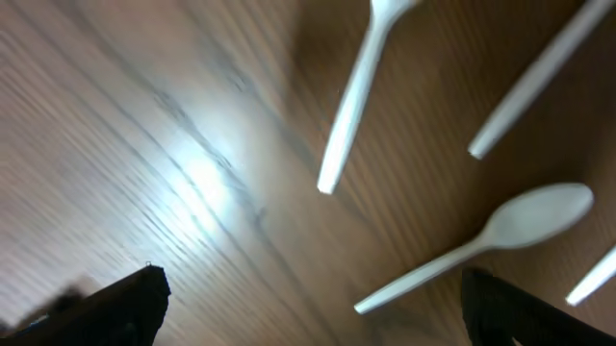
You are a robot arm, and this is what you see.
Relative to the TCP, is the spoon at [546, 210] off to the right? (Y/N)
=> Y
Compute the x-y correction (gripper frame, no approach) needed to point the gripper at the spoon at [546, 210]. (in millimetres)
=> 156 millimetres right, 39 millimetres down
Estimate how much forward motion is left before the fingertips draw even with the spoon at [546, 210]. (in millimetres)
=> 102 millimetres
